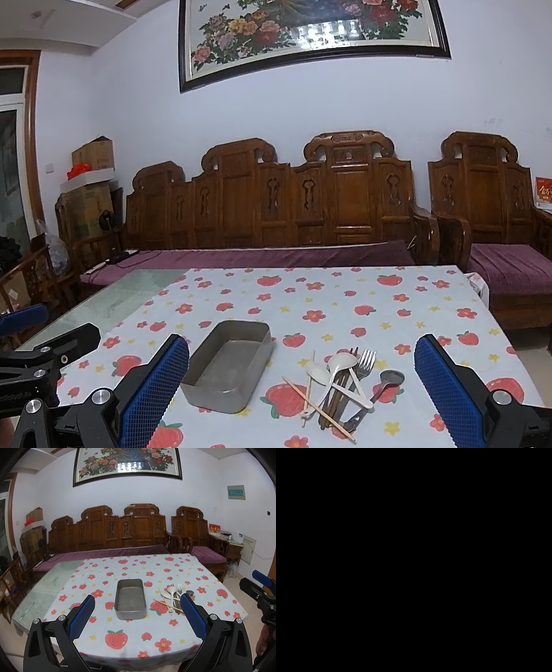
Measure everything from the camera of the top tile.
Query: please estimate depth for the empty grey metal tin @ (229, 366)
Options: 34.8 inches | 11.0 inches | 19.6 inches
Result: 19.6 inches
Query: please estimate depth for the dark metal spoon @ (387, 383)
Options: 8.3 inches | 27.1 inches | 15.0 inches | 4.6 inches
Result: 15.0 inches
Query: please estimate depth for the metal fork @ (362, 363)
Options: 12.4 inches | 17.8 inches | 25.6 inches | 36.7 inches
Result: 17.8 inches
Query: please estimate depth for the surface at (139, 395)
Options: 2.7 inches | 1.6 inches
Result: 2.7 inches
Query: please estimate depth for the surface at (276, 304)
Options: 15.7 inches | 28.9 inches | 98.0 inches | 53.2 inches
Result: 28.9 inches
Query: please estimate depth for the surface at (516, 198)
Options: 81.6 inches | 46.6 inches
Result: 46.6 inches
